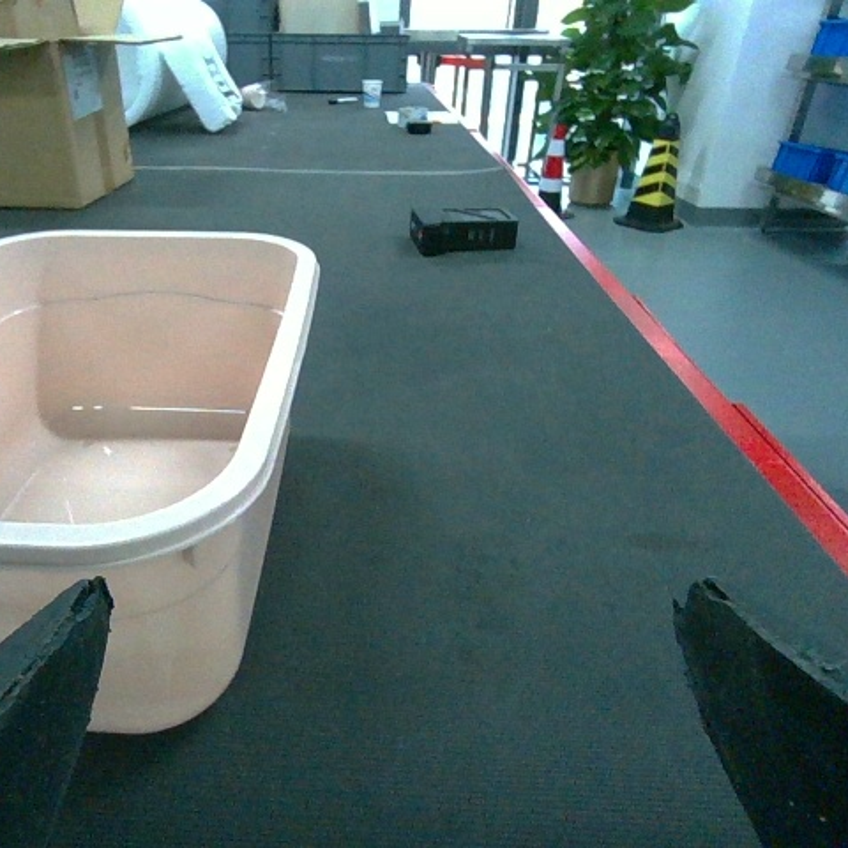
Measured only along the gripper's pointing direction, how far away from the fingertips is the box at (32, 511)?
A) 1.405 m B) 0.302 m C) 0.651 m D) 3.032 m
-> B)
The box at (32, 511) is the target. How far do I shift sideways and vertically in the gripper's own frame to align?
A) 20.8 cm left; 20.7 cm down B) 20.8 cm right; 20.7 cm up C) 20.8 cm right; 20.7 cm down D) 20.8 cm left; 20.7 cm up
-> A)
